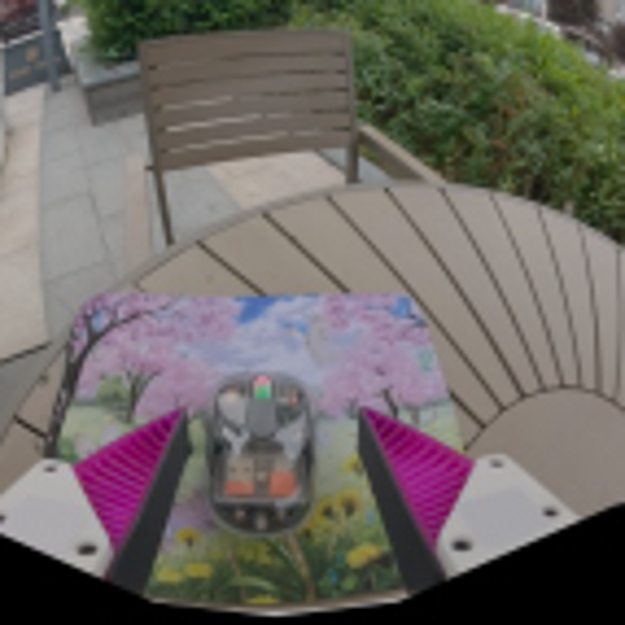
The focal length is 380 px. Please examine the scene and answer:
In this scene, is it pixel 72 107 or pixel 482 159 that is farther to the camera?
pixel 72 107

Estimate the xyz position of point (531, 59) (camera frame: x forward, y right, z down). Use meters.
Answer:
(1.790, 1.525, -1.600)

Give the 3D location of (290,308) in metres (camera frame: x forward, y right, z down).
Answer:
(0.299, -0.017, -0.003)

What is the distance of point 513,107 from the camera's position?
4.979 feet

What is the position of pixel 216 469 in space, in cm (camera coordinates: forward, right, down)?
(18.8, -4.9, 8.5)

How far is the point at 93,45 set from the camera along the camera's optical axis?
2143mm

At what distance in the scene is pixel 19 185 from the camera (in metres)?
1.686

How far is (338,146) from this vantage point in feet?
2.886

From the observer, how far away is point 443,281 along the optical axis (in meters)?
0.335

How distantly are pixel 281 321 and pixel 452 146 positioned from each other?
6.273 feet

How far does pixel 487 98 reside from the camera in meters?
1.619

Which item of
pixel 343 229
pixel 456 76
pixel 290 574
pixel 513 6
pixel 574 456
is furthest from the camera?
pixel 513 6

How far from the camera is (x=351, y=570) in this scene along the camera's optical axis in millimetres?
176

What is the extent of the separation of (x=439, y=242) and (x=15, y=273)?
166.0 cm

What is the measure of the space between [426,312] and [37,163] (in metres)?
2.600

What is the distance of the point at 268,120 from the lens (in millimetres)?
784

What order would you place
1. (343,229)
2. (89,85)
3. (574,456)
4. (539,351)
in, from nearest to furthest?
(574,456) → (539,351) → (343,229) → (89,85)

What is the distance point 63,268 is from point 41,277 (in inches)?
4.19

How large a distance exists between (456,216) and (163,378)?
0.348 m

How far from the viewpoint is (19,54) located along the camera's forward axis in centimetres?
267.5

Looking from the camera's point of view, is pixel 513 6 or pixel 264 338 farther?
pixel 513 6

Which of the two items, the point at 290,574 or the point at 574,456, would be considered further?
the point at 574,456

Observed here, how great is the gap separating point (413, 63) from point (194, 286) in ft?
8.042
